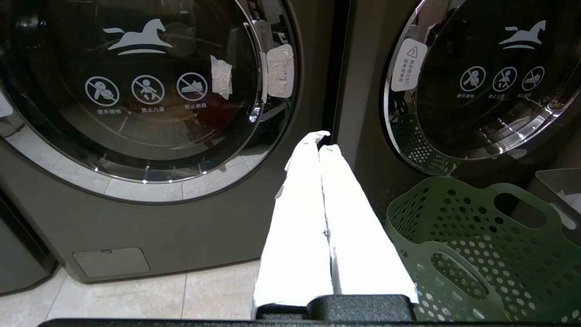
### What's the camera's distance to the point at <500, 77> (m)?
~0.619m

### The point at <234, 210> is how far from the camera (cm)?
~74.0cm

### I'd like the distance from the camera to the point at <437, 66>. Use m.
~0.580m

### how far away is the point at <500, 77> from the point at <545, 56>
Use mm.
~96mm

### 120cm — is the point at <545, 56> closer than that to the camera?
yes

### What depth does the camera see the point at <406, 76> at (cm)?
~57.7cm

